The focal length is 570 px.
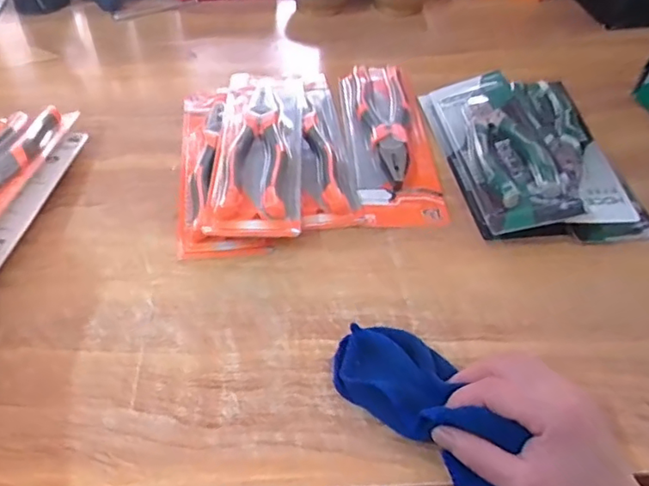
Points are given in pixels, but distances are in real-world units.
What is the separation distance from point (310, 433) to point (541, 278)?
0.747 ft

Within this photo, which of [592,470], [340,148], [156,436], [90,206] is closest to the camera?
[592,470]

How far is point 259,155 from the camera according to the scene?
0.531 metres

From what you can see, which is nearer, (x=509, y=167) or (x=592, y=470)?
(x=592, y=470)

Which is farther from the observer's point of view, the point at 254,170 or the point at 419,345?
the point at 254,170

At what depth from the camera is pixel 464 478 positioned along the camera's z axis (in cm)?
35.7

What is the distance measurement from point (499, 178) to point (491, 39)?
0.443 metres

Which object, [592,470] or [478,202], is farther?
[478,202]

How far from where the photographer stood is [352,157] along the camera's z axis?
582 millimetres

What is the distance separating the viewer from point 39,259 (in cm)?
47.0

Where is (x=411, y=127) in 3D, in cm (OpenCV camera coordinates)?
(9.1, -12.5, 61.3)

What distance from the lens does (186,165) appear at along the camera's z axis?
55.7cm

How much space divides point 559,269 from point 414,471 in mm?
215

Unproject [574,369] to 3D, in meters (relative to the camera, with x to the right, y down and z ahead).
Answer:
(0.181, 0.091, 0.438)

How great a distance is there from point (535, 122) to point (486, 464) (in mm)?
365

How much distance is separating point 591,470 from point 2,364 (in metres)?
0.392

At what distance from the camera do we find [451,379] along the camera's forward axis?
0.389 metres

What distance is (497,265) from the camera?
1.586 feet

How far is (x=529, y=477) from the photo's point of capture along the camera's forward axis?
33.3 centimetres

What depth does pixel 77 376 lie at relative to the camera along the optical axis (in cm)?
40.2

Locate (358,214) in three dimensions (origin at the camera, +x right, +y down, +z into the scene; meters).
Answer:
(0.030, -0.028, 0.531)

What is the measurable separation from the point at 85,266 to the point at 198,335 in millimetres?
126

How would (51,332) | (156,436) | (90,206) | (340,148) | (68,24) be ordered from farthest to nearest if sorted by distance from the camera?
(68,24) > (340,148) > (90,206) > (51,332) > (156,436)
